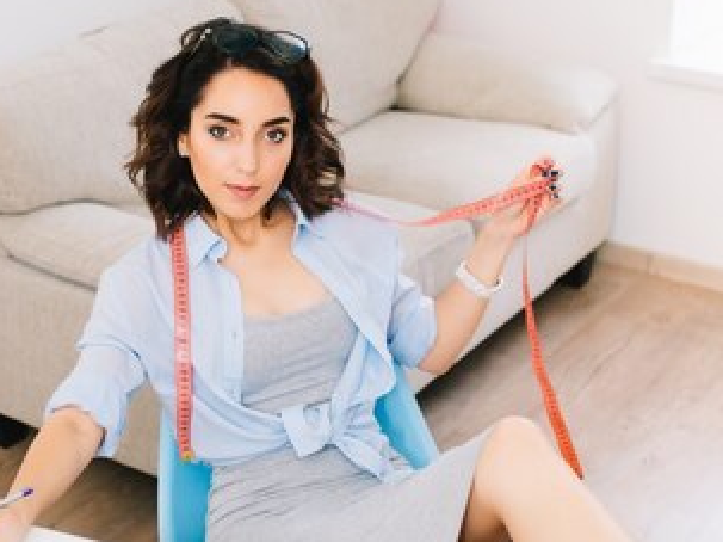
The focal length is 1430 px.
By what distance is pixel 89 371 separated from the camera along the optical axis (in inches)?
68.3

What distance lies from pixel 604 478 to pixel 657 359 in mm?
538

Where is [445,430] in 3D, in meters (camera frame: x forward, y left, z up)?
(3.06, -0.18, -0.34)

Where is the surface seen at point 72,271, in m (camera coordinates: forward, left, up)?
(2.66, 0.54, 0.00)

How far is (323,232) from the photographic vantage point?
1.93 meters

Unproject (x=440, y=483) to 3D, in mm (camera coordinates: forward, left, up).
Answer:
(1707, -94, -253)

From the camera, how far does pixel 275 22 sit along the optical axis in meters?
3.28

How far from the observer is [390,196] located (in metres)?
3.20

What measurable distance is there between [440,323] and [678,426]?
49.5 inches

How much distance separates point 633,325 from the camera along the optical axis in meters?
3.50

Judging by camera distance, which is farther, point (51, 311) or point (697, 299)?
point (697, 299)

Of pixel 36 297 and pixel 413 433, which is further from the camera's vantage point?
pixel 36 297

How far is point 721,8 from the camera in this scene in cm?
376

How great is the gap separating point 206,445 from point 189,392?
9 cm

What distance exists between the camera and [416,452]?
2047mm

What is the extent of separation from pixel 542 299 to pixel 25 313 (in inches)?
55.7

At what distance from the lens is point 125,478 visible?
2.90 metres

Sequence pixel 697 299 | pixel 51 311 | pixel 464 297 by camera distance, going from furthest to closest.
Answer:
pixel 697 299
pixel 51 311
pixel 464 297

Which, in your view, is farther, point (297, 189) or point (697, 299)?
point (697, 299)

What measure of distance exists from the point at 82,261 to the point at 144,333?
882mm

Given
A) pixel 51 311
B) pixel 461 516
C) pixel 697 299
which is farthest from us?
pixel 697 299

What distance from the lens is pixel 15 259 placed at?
9.15 ft

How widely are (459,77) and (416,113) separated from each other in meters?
0.14
